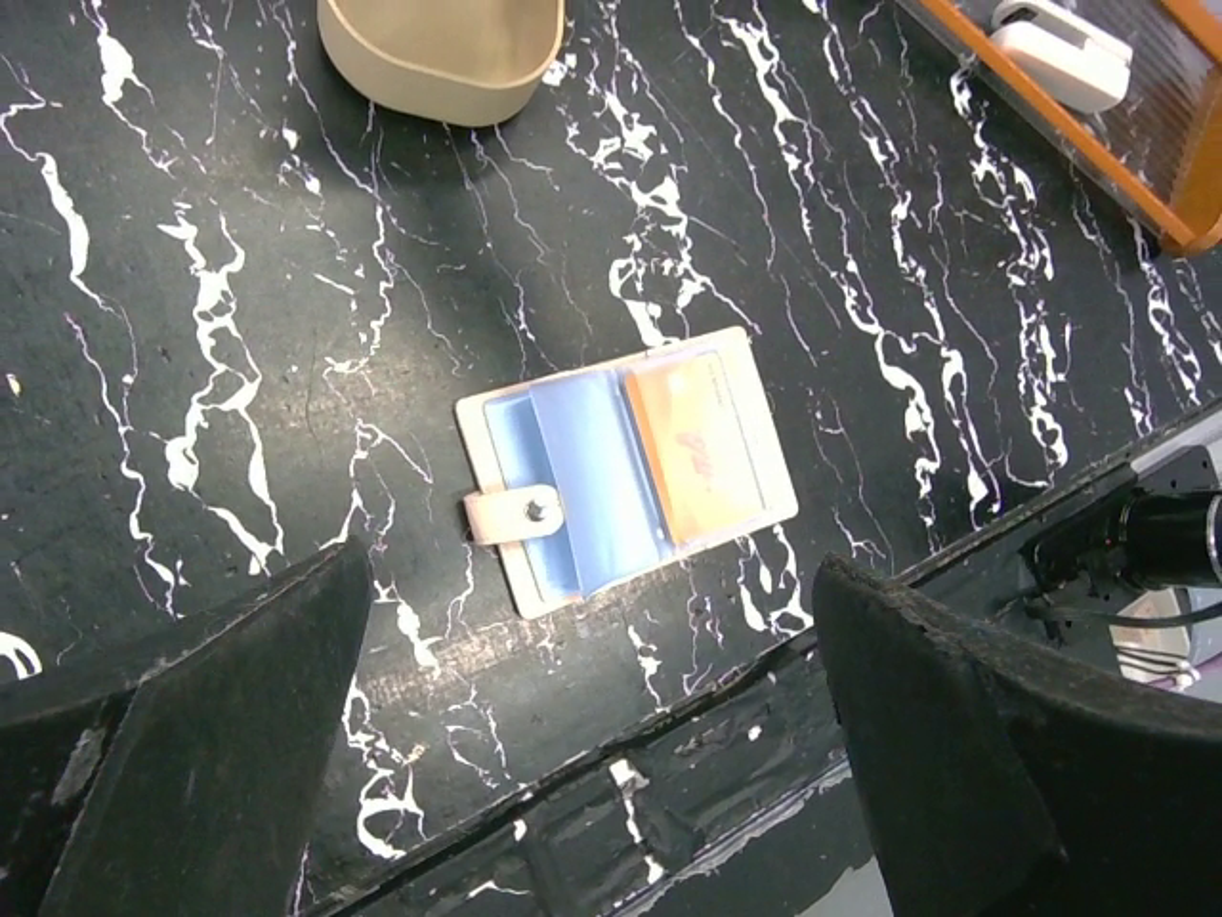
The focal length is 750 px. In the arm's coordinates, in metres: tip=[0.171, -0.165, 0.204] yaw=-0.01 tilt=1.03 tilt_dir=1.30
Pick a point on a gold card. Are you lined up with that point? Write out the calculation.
Gold card: at (684, 415)
Spot straight below the gripper: (418, 549)
Offset right in the picture ≈ 0.124 m
Offset up in the picture ≈ 0.066 m
Picture right, in the arm's axes = (cos(yaw), sin(yaw)) = (cos(-0.01), sin(-0.01)) = (1.000, -0.010)
Picture up, in the arm's axes = (-sin(yaw), cos(yaw)) = (0.010, 1.000)
Move = offset right × picture right + offset up × picture up = 0.124 × (1.000, -0.010) + 0.066 × (0.010, 1.000) = (0.125, 0.065) m
Goal = tip + move = (0.171, -0.165) + (0.125, 0.065) = (0.296, -0.100) m
Length of the move = √(0.125² + 0.065²) = 0.141 m
Lined up (within 0.02 m)? 0.141 ≥ 0.02, so no
